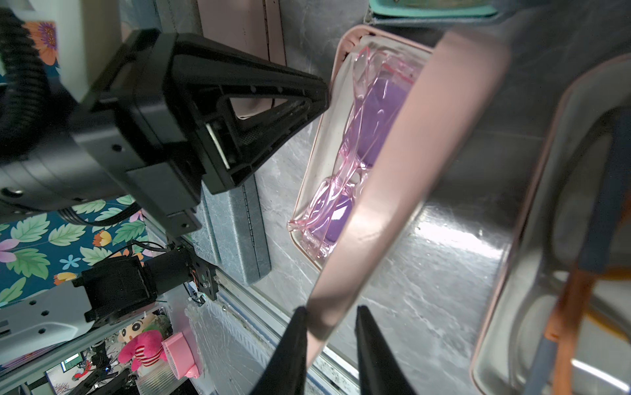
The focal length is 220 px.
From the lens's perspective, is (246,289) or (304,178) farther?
(246,289)

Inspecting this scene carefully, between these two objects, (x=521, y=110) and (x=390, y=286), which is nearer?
(x=521, y=110)

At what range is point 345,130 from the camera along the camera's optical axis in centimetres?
15.5

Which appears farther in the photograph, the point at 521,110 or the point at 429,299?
the point at 429,299

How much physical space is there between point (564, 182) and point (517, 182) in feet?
0.050

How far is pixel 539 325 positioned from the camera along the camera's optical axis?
0.372 ft

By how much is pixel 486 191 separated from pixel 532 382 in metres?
0.088

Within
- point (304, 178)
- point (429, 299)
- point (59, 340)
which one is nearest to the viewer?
point (429, 299)

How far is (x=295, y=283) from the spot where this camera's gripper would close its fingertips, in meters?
0.155

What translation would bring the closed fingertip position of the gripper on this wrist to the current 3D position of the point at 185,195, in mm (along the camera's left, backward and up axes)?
(62, -3, 50)

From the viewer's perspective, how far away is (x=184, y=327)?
0.637 metres

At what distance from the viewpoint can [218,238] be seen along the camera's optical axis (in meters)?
0.266

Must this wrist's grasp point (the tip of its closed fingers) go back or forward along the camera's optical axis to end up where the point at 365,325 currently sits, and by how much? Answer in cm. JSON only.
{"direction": "back", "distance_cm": 1.8}

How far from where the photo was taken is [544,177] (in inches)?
3.92

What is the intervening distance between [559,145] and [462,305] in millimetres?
94

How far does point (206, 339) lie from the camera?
0.518 meters

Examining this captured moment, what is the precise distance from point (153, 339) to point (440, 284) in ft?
3.235

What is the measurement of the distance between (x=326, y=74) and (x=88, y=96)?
0.125 meters

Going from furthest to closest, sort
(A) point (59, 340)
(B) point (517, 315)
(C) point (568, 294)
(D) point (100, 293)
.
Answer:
(D) point (100, 293), (A) point (59, 340), (B) point (517, 315), (C) point (568, 294)

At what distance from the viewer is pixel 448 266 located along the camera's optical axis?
5.35 inches

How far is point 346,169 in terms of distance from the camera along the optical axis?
16.1cm

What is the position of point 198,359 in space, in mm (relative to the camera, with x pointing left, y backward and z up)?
(343, -614, -430)

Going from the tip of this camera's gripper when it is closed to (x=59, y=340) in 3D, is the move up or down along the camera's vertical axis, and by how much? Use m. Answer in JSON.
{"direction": "down", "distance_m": 0.121}

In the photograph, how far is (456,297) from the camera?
0.449 ft

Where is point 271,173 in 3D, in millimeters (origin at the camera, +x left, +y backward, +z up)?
(50, -221, 19)

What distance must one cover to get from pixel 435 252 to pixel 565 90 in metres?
0.093

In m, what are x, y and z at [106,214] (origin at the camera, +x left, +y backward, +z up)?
(0.563, -0.574, -0.051)
